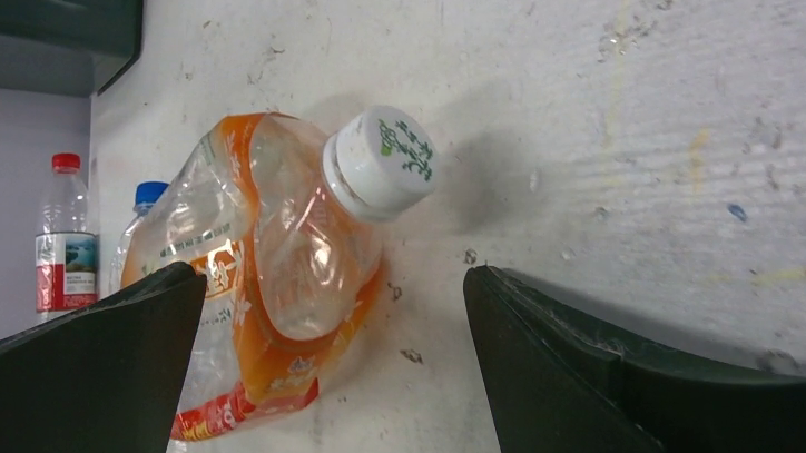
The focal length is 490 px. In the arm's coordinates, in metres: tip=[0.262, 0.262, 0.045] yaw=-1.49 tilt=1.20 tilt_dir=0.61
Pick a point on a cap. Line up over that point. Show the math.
Cap: pixel (377, 158)
Going straight down, the gripper lands at: (421, 268)
Gap right in the image ~ 0.028 m, ignoring height (the point only appears left of the landing spot because of the viewpoint)
Gap up in the image ~ 0.031 m
Image right, in the arm's axes = (cos(yaw), sin(yaw)) = (cos(-1.49), sin(-1.49)) = (0.081, -0.997)
Image up, in the arm's axes = (-sin(yaw), cos(yaw)) = (0.997, 0.081)
Move = gap right * image right + gap up * image up = 0.028 * (0.081, -0.997) + 0.031 * (0.997, 0.081) = (0.033, -0.025) m
Goal = tip + move = (0.262, 0.262) + (0.033, -0.025) = (0.295, 0.237) m
Distance to move = sqrt(0.033**2 + (-0.025)**2) = 0.041 m
Lined up before moving (within 0.02 m)? 0.041 >= 0.02, so no
